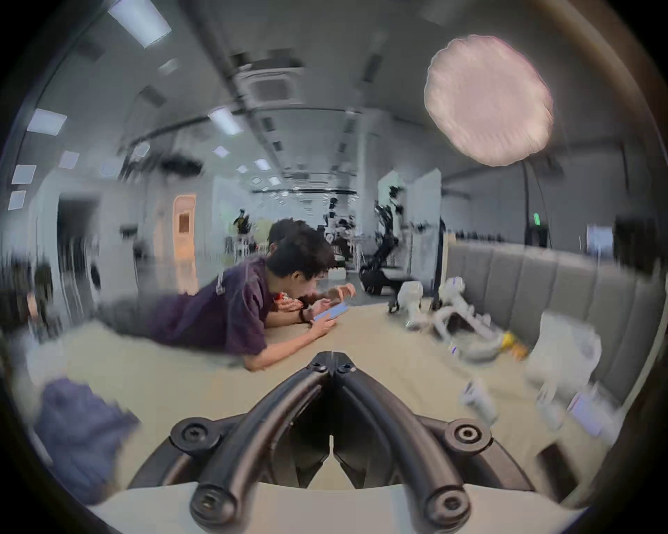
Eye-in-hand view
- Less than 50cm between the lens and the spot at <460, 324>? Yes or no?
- no
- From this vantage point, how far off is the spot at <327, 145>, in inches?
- Approximately 260in.
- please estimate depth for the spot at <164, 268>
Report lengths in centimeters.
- Estimated at 417cm.
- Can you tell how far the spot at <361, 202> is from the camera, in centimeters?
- Looks like 565cm.
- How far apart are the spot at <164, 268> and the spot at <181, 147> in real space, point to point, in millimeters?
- Around 4392mm.
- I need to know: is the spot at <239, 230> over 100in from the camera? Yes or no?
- yes
